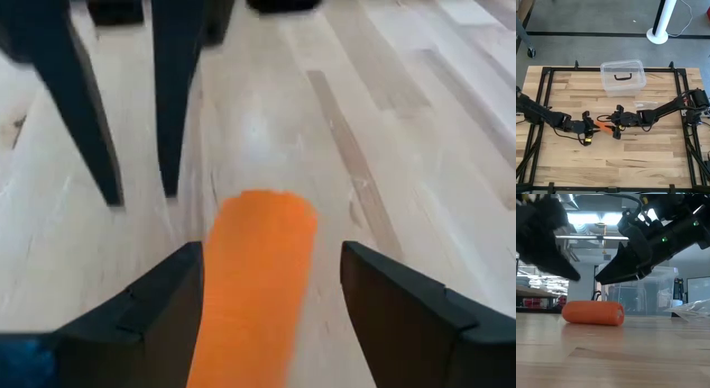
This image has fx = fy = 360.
**Given the gripper's current pointing direction, how far ahead of the fingertips is the bandage @ (254, 280)? A rough figure will do.**
0.04 m

**If I want the jaws centered on the bandage @ (254, 280) vertically in the wrist view, how far up or down do I go?
[a] down by 0.03 m
[b] up by 0.03 m**
a

